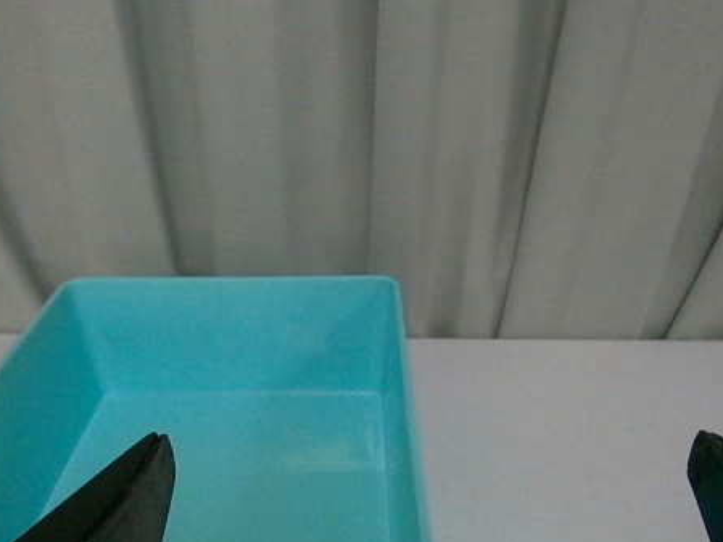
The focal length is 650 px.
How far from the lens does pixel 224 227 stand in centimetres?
51.3

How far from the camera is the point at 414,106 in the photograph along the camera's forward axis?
1.498ft

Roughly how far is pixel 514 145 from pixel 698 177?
0.477 feet

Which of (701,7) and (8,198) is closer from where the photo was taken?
(701,7)

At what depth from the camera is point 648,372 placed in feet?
1.749

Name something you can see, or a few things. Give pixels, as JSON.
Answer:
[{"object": "bin", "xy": [235, 287]}]

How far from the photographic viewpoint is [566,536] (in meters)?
0.390

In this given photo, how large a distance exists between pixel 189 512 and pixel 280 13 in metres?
0.328

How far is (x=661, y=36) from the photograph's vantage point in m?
0.425

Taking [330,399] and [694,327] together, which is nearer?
[330,399]

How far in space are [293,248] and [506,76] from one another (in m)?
0.209

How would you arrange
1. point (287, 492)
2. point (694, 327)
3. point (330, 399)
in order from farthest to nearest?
1. point (694, 327)
2. point (330, 399)
3. point (287, 492)

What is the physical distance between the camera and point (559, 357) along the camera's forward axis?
551mm

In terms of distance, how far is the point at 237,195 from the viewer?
0.498m

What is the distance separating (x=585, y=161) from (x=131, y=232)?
352 millimetres

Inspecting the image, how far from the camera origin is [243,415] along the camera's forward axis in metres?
0.477

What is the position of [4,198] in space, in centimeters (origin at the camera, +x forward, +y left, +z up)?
(50.6, 28.1, 5.7)

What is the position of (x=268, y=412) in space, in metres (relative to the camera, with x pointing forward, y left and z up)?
(0.481, 0.070, -0.107)
